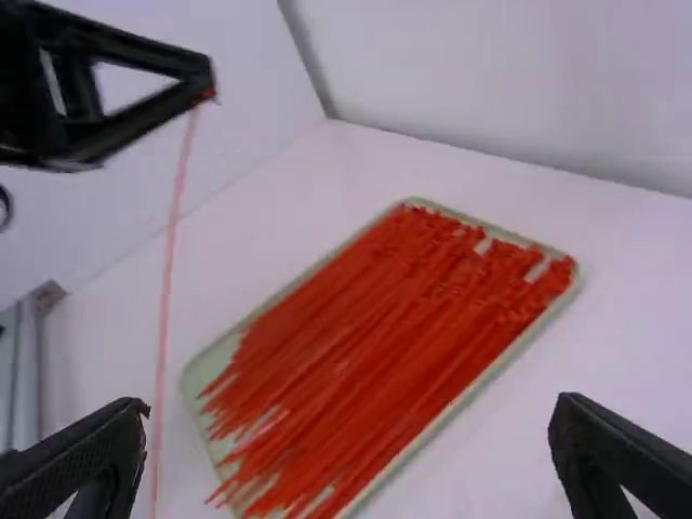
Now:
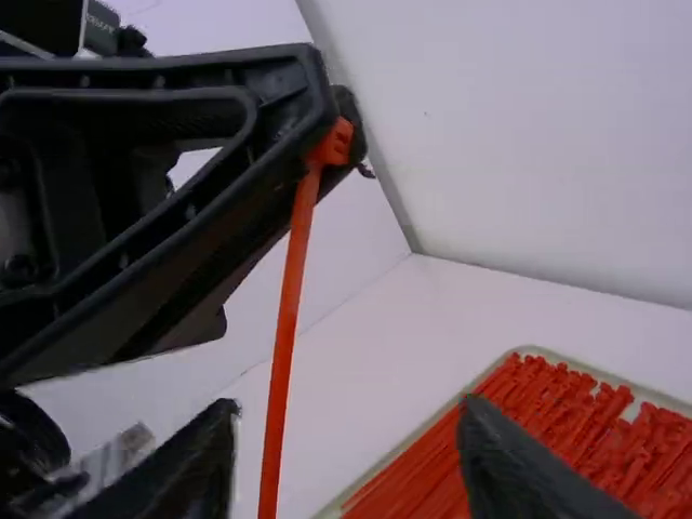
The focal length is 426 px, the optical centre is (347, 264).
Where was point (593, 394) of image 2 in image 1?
[456, 234]
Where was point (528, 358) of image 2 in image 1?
[411, 208]
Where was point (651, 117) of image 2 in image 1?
out of view
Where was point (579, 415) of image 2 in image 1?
[441, 250]
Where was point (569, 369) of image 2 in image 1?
[442, 215]
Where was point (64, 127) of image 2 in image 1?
moved
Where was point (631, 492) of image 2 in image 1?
[465, 300]
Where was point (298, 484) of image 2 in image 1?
[206, 319]
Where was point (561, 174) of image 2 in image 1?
[459, 32]
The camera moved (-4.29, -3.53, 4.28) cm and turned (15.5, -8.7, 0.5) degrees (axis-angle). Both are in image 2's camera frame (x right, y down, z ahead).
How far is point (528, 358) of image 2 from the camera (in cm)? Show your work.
Match in image 1: (411, 208)
Lens distortion: small
With the camera's turn undone = (411, 208) rotated by (-15.5, 8.7, -0.5) degrees = (480, 323)
Parallax in x = 480 - 528 = -48 px
Pixels from centre = 480 - 347 = 133 px
Depth = (focal length * move right - pixels from centre * move ahead) / parallax = (426 * (-4.29) - 133 * 4.28) / (-48) = (-1827.54 - 569.24) / (-48) = -2396.78 / (-48) = 49.9 cm
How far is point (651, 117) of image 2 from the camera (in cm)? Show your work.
Match in image 1: out of view, so can't triangulate
Depth: about 40.8 cm
